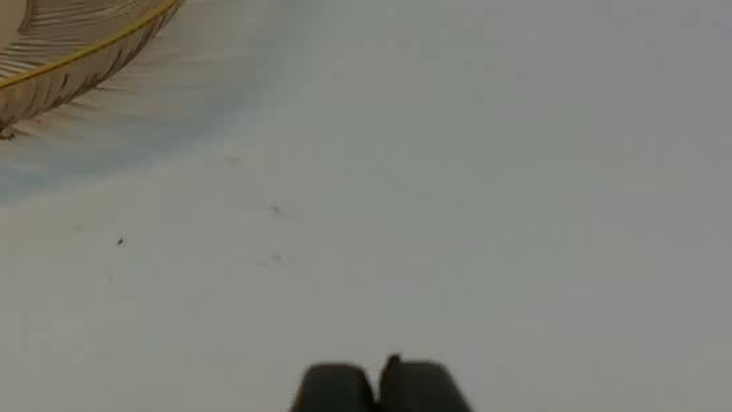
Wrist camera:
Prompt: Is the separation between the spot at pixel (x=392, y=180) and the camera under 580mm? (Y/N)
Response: Y

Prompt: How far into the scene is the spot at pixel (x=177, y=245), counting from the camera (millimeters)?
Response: It's roughly 360mm from the lens.

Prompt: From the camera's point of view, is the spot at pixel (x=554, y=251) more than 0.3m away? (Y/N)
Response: Y

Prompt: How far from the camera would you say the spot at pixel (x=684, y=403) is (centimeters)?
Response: Its depth is about 31.8cm.

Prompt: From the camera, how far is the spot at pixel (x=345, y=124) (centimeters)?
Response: 41.4cm.

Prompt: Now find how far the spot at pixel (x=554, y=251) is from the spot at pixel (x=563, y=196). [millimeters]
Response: Straight line: 29mm.

